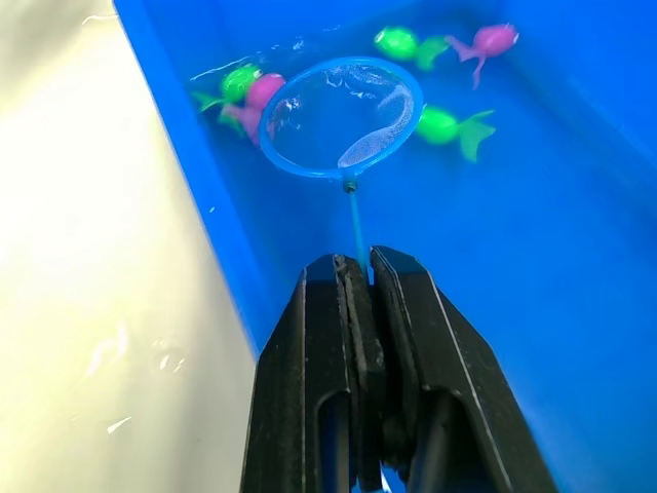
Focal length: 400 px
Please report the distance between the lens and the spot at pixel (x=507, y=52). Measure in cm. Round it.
about 22 centimetres

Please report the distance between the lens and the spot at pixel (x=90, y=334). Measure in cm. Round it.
about 20 centimetres

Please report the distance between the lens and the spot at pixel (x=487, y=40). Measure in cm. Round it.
about 21 centimetres

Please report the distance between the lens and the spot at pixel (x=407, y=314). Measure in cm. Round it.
about 7 centimetres

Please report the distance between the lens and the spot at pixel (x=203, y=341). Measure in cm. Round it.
about 19 centimetres

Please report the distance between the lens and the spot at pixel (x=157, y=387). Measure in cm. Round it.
about 18 centimetres

